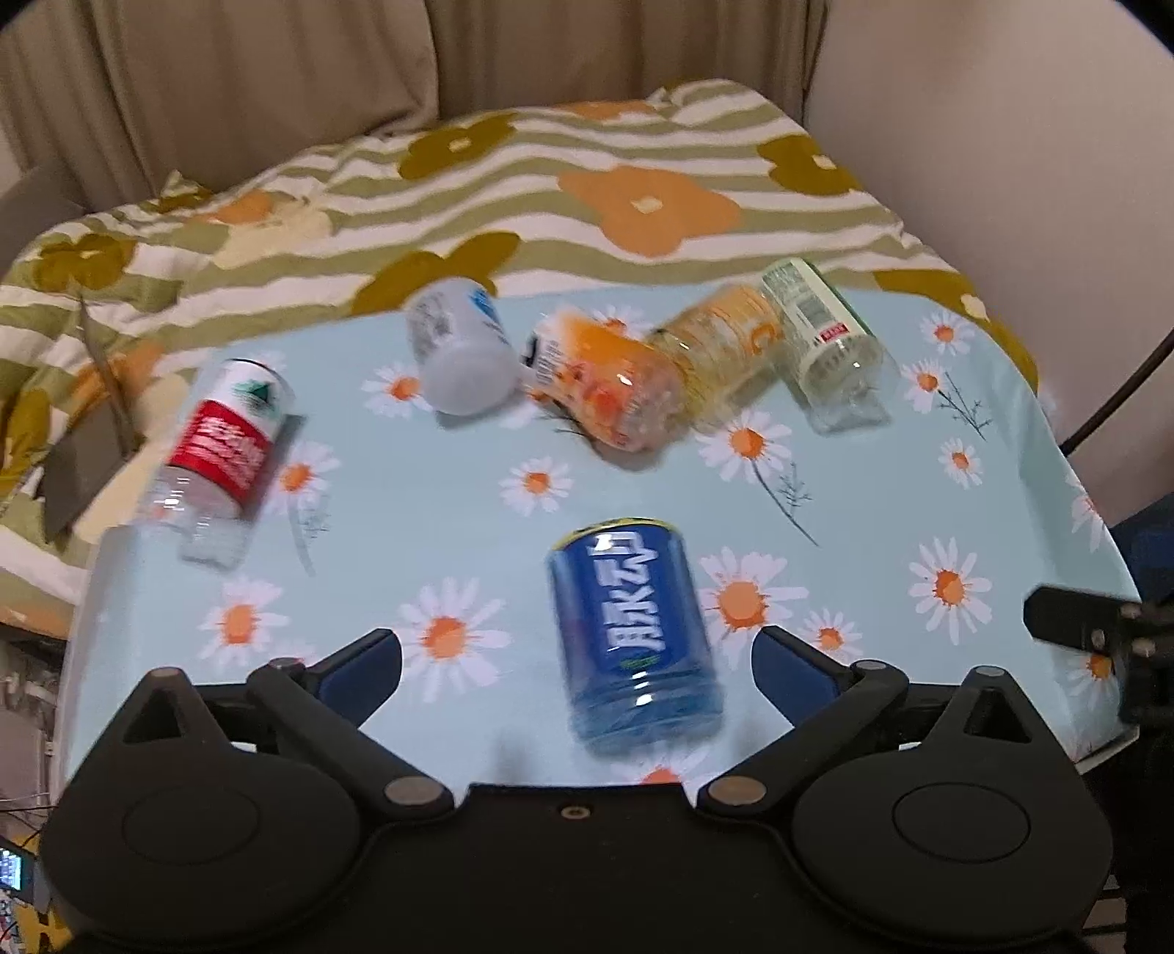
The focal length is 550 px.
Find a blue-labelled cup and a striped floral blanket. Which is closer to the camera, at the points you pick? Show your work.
Blue-labelled cup: pixel (630, 630), depth: about 20.4 cm
Striped floral blanket: pixel (587, 184), depth: about 77.4 cm
Depths: 20.4 < 77.4
Answer: blue-labelled cup
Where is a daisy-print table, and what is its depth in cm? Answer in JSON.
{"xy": [918, 500], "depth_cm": 29.4}
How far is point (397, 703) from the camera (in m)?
0.251
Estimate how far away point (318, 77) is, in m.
0.889
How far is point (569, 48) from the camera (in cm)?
100.3
